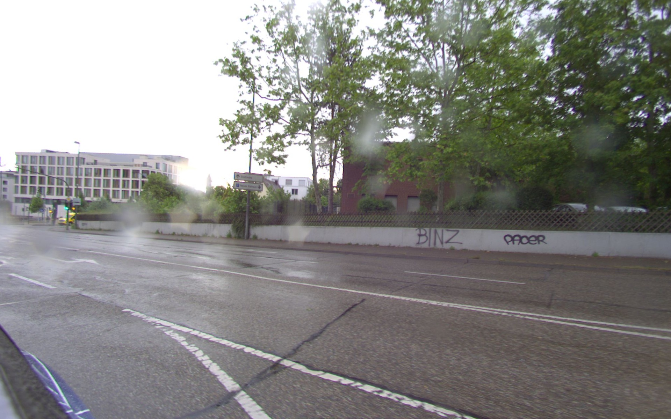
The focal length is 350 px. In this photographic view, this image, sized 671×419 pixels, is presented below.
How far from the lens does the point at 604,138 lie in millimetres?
10523

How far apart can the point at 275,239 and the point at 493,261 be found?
41.7 ft

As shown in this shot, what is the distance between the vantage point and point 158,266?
9991mm

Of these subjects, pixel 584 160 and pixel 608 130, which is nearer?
pixel 608 130

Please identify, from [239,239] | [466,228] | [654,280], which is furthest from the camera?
[239,239]

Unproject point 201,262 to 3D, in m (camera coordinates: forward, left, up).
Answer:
(11.01, 4.06, -1.67)

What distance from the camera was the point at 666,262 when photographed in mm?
10263

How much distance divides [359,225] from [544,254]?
9.13 metres

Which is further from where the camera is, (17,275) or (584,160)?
(584,160)

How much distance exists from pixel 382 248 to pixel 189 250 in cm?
865

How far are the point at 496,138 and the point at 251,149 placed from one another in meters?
12.9

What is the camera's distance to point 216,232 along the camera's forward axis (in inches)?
952

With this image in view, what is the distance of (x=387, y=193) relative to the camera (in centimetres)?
3439

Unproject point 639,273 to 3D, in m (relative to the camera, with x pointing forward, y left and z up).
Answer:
(9.21, -8.16, -1.67)

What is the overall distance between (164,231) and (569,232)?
27316mm

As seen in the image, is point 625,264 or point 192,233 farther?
point 192,233

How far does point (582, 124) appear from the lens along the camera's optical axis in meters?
12.1

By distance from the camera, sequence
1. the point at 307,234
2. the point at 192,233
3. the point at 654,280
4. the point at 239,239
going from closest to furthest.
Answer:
1. the point at 654,280
2. the point at 307,234
3. the point at 239,239
4. the point at 192,233

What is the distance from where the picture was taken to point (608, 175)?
12.0 m

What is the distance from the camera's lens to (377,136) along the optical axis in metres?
26.5

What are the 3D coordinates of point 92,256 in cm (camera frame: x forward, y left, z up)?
(1246, 851, -169)

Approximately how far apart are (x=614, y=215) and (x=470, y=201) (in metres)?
8.97

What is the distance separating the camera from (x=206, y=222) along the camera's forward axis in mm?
25417
